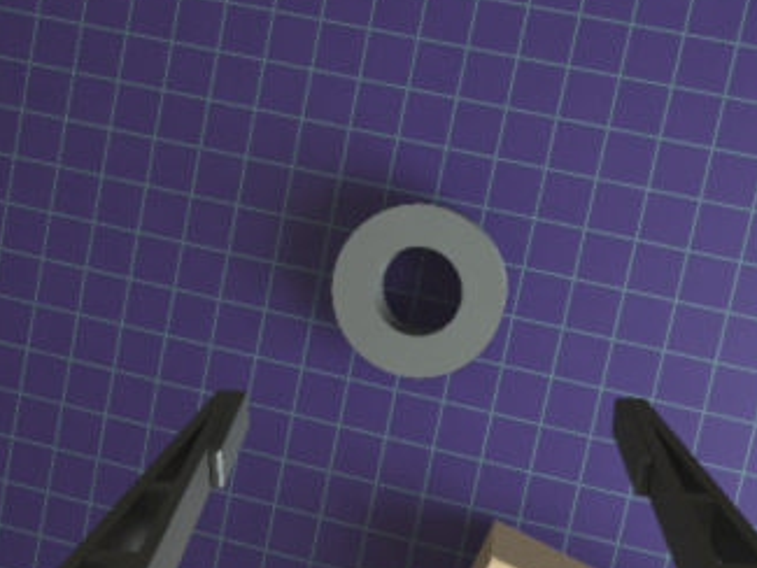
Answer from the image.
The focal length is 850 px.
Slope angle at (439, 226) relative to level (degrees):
0
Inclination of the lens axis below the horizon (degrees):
78
